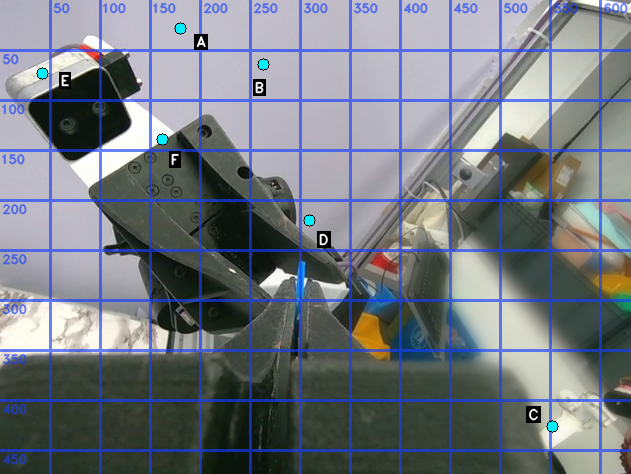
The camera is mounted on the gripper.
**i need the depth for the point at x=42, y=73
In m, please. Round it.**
0.18

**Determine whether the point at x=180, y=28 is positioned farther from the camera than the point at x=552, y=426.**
no

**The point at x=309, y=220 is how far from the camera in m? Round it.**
0.81

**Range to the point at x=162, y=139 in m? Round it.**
0.22

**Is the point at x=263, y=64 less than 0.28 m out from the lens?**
no

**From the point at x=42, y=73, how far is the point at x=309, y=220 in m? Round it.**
0.64

